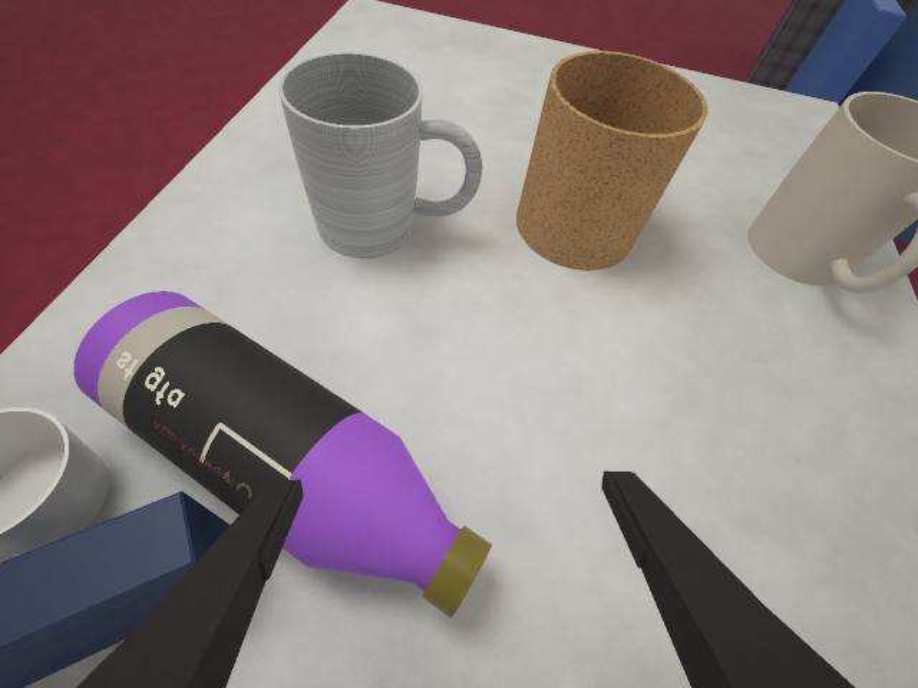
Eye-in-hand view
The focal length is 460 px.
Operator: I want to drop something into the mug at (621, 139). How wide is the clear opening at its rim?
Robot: 8.2 centimeters
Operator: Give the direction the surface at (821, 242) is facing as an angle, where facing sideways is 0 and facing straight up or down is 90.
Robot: 3°
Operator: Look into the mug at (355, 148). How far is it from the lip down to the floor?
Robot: 9.2 centimeters
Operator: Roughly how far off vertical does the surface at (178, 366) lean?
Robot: 84°
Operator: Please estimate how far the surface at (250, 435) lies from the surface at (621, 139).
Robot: 22.0 centimeters
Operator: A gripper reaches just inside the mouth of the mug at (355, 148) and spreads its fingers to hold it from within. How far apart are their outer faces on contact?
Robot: 6.9 centimeters
